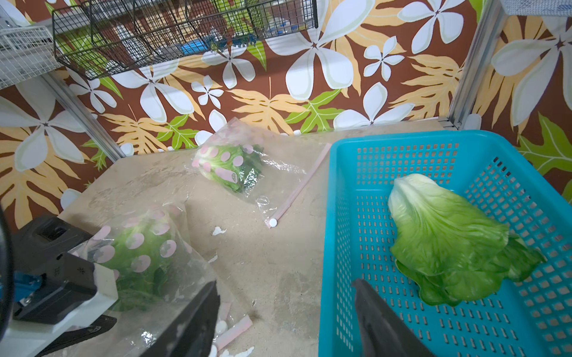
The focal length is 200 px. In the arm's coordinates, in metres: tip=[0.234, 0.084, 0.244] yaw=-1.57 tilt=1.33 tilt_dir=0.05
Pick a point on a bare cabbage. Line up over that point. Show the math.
Bare cabbage: at (445, 235)
Where the gripper would land: below the image
Error right in the image ≈ 0.167 m
Error up in the image ≈ 0.104 m
Image right, in the arm's axes = (cos(yaw), sin(yaw)) = (cos(-1.57), sin(-1.57)) = (0.001, -1.000)
Image up, in the arm's axes = (-sin(yaw), cos(yaw)) = (1.000, 0.001)
Move = error right · image right + error up · image up = 0.167 · (0.001, -1.000) + 0.104 · (1.000, 0.001) = (0.104, -0.167) m
Goal = tip + move = (0.234, 0.084) + (0.104, -0.167) = (0.338, -0.083) m
Length of the move = √(0.104² + (-0.167)²) = 0.197 m
Lined up to begin with (within 0.02 m)? 0.197 ≥ 0.02, so no
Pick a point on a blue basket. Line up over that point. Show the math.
Blue basket: at (338, 200)
Where the gripper would land: below the image
Error right in the image ≈ 0.054 m
Error up in the image ≈ 0.179 m
Image right, in the arm's axes = (cos(yaw), sin(yaw)) = (cos(-1.57), sin(-1.57)) = (0.001, -1.000)
Image up, in the arm's axes = (-sin(yaw), cos(yaw)) = (1.000, 0.001)
Move = error right · image right + error up · image up = 0.054 · (0.001, -1.000) + 0.179 · (1.000, 0.001) = (0.179, -0.054) m
Goal = tip + move = (0.234, 0.084) + (0.179, -0.054) = (0.413, 0.030) m
Length of the move = √(0.179² + (-0.054)²) = 0.187 m
Lined up to begin with (within 0.02 m)? 0.187 ≥ 0.02, so no
